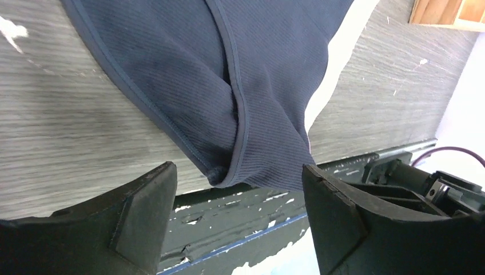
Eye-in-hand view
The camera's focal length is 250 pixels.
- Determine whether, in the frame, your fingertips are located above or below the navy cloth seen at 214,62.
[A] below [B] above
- [A]
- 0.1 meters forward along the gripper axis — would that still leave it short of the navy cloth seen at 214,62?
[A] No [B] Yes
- [A]
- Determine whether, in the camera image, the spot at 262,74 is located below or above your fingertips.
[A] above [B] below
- [A]
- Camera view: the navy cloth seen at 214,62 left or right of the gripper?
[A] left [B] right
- [A]
